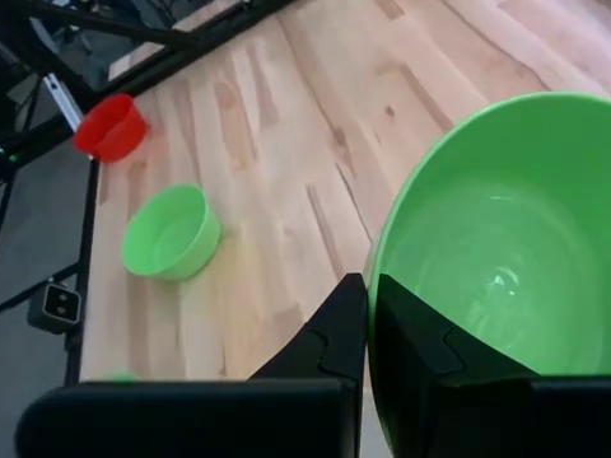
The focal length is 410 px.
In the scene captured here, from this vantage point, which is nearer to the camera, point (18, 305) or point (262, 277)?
point (262, 277)

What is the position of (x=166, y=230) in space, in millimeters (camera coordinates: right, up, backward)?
(-175, -2, -538)

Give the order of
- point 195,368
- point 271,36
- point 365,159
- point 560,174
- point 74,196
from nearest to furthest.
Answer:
1. point 560,174
2. point 195,368
3. point 365,159
4. point 271,36
5. point 74,196

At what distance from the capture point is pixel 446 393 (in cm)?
5.6

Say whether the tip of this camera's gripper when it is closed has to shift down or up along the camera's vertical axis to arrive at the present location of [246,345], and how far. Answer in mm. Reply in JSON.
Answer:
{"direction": "down", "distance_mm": 94}

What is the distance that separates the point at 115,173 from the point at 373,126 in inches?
16.91

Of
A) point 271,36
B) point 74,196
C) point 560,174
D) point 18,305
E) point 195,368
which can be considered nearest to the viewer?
point 560,174

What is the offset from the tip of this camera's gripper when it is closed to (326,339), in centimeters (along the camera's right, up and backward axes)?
(-1.5, -0.1, 3.8)

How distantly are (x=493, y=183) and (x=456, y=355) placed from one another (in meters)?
0.095

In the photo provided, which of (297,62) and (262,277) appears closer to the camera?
(262,277)

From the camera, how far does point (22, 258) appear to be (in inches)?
92.46

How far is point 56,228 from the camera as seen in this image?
234.5cm

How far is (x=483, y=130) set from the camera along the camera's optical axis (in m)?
0.123

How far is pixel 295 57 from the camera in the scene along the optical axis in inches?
24.55

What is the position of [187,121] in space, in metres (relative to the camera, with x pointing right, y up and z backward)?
(-0.183, 0.168, -0.663)

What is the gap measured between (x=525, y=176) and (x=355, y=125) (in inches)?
14.59

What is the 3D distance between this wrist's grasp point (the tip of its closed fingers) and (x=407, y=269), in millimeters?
32

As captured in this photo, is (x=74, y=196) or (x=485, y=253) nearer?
(x=485, y=253)

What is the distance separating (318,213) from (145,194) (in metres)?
0.293

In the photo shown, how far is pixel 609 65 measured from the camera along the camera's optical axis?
15.04 inches

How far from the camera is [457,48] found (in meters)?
0.483

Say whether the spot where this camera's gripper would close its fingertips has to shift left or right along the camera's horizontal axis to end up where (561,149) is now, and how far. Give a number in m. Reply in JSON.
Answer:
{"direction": "right", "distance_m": 0.067}

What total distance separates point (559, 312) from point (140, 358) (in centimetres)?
42.8

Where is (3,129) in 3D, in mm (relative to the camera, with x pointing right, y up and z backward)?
(-580, 192, -836)

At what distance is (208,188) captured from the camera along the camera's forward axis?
0.554 m

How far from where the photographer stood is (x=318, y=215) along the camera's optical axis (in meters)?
0.449

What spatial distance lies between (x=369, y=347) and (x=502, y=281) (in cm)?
7.2
